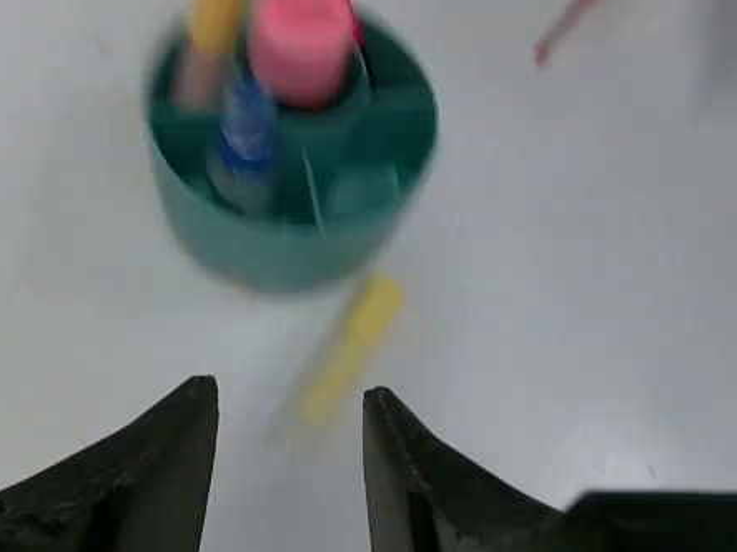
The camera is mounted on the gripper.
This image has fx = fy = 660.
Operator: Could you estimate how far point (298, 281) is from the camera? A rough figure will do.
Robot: 0.38 m
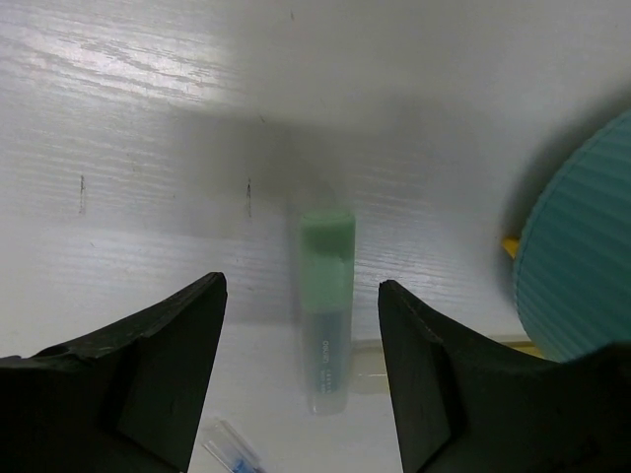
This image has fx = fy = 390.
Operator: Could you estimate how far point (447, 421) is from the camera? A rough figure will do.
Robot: 0.07 m
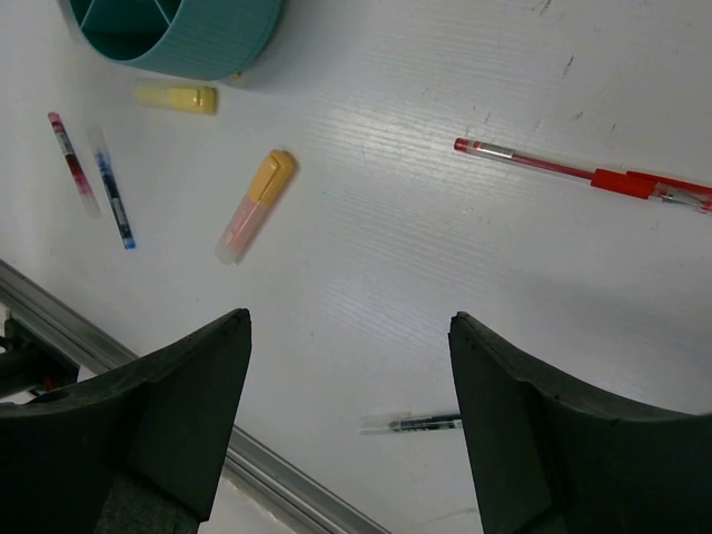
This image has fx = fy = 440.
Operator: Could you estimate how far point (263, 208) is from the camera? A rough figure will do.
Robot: 0.37 m
